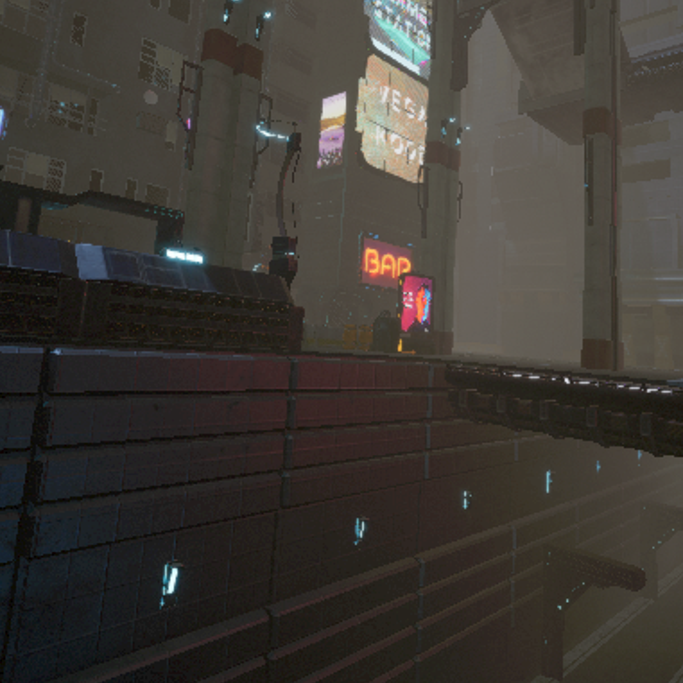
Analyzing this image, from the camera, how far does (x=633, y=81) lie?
27927 millimetres

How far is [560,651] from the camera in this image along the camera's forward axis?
25262 millimetres

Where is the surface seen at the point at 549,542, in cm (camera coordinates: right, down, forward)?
(843, 788, 2555)

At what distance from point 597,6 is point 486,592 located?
897 inches

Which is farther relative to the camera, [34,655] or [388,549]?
[388,549]

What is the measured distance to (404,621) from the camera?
61.3 ft

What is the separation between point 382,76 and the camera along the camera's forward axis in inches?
1261

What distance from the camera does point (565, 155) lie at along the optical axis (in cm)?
5194

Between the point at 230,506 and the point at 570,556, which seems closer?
the point at 230,506

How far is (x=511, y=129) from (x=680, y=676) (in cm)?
4518

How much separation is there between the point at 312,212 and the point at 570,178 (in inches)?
1288

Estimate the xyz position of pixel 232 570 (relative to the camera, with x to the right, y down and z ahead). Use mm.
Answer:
(-2550, 5089, 14096)

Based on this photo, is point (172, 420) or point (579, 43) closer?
point (172, 420)

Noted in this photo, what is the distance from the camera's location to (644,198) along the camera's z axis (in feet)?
136

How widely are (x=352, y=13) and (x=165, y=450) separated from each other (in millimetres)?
28549

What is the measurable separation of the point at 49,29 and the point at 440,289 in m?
19.4

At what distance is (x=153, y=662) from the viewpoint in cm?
1255

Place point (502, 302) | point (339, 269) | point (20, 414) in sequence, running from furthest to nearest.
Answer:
point (502, 302) → point (339, 269) → point (20, 414)

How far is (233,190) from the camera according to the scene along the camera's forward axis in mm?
18214

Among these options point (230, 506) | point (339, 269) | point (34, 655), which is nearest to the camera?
point (34, 655)

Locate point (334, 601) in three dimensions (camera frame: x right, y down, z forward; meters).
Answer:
(-0.24, 6.61, 16.39)

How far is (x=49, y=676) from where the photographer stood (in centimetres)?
1123

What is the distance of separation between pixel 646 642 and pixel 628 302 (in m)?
21.0
